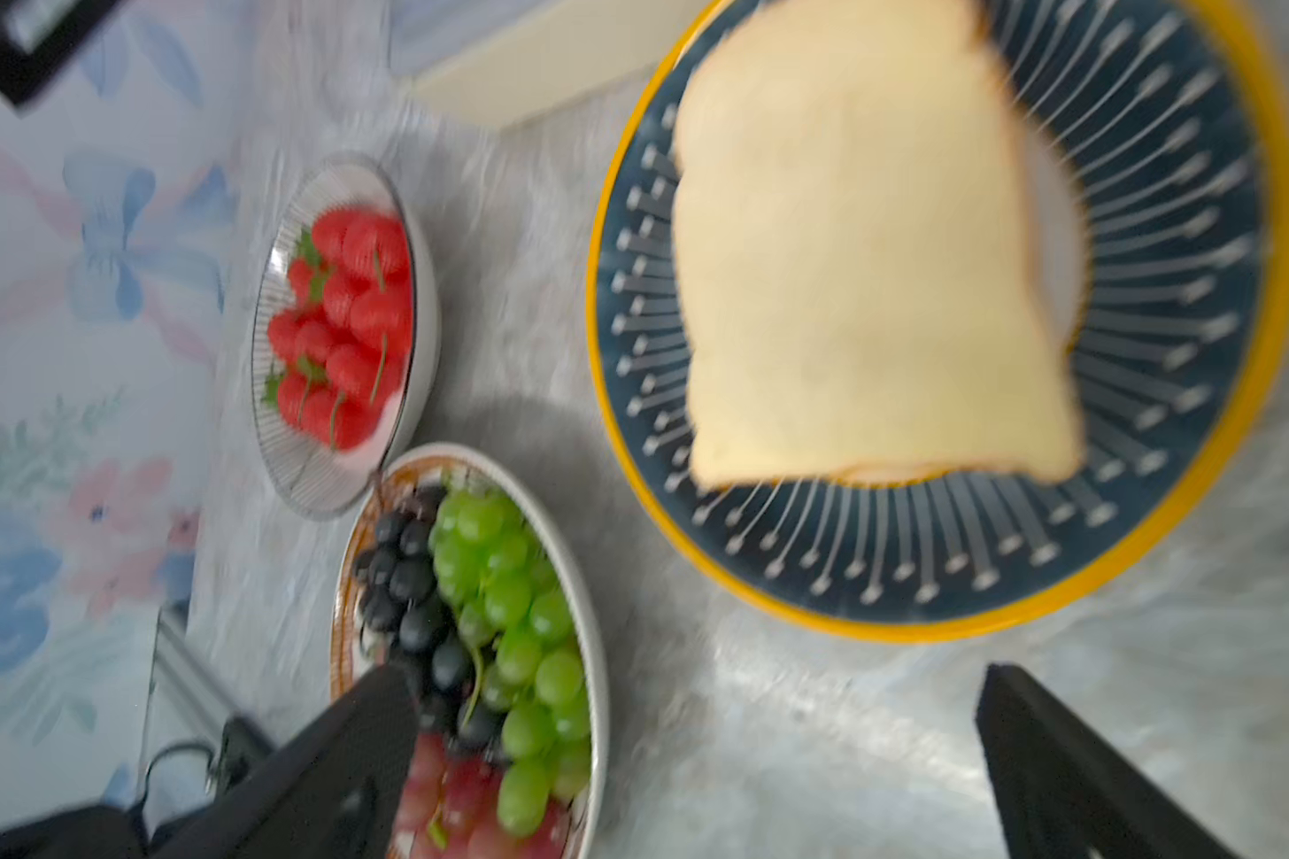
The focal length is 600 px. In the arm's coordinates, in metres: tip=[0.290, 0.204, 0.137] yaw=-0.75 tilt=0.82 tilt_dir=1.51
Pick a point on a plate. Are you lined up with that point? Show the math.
Plate: pixel (1124, 34)
Where the gripper would land if lowered straight down: (900, 583)
Offset right in the picture ≈ 0.064 m
Offset up in the picture ≈ 0.138 m
Picture right, in the arm's axes = (cos(yaw), sin(yaw)) = (cos(-0.75), sin(-0.75)) = (0.732, -0.682)
Picture up, in the arm's axes = (-sin(yaw), cos(yaw)) = (0.682, 0.732)
Move = offset right × picture right + offset up × picture up = 0.064 × (0.732, -0.682) + 0.138 × (0.682, 0.732) = (0.141, 0.057) m
Target = tip + move = (0.290, 0.204) + (0.141, 0.057) = (0.431, 0.261) m
Distance to move = √(0.141² + 0.057²) = 0.152 m
Lined up (within 0.02 m)? 0.152 ≥ 0.02, so no
